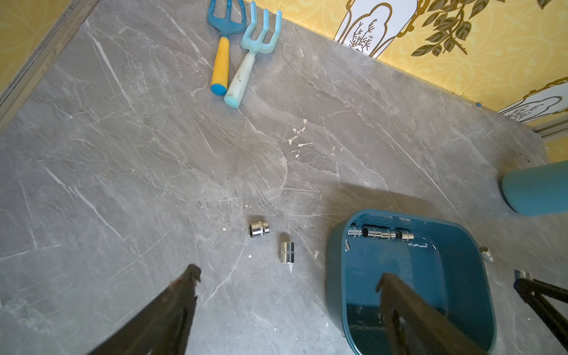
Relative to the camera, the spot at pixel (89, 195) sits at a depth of 24 centimeters.
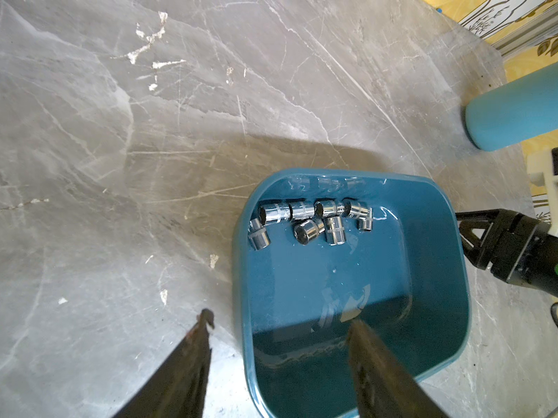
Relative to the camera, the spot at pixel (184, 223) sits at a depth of 19 centimeters.
